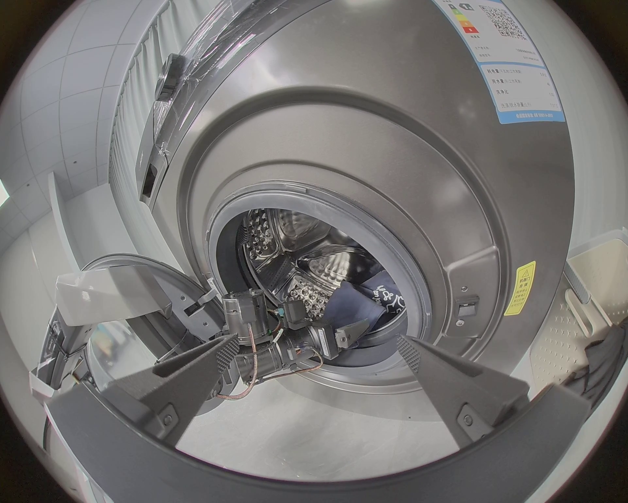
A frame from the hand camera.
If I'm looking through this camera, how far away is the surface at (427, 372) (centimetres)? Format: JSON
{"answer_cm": 6.4}
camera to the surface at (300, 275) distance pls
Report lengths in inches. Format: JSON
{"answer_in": 23.3}
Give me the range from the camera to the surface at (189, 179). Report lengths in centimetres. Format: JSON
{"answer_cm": 17.8}
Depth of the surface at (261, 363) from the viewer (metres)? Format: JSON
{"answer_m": 0.192}
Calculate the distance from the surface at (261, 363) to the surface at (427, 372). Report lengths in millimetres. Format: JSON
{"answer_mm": 198}
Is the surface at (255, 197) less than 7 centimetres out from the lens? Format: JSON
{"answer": false}
